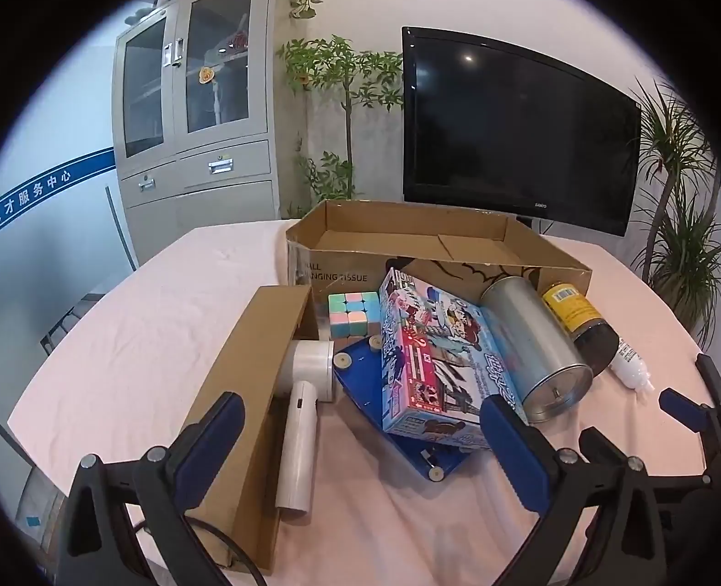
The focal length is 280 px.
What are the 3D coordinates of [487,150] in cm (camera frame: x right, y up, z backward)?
(45.5, 52.1, -85.4)

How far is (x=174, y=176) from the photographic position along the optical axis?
34.16 inches

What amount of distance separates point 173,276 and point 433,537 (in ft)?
2.086

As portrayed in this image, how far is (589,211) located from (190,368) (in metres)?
1.377

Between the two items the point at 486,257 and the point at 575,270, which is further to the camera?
the point at 486,257

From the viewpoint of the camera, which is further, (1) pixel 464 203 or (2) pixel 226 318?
(1) pixel 464 203

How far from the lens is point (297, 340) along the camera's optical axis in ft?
0.860

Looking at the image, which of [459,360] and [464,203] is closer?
[459,360]

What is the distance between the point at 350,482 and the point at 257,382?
0.385 feet

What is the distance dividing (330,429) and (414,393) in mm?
121

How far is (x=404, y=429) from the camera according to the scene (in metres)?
0.169

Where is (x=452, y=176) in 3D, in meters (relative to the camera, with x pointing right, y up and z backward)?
(0.335, 0.431, -0.933)

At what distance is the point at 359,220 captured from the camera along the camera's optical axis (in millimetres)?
647

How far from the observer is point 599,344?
22.9 centimetres

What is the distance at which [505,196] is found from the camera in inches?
36.68

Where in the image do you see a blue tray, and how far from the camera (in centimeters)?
(359, 379), 23.2 centimeters

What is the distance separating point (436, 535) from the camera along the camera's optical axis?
0.513 feet

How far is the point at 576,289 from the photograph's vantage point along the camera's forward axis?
31.5cm
